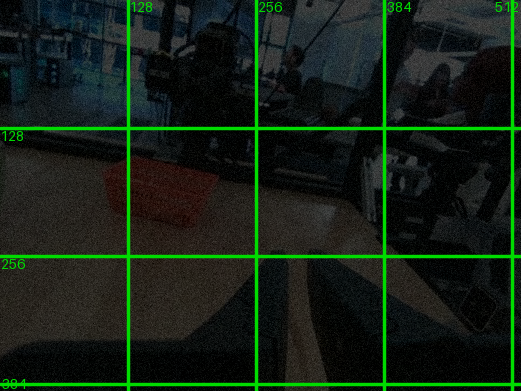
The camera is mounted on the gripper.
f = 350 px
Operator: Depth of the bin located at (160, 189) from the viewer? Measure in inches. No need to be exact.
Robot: about 19 in
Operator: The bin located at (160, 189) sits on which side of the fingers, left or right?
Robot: left
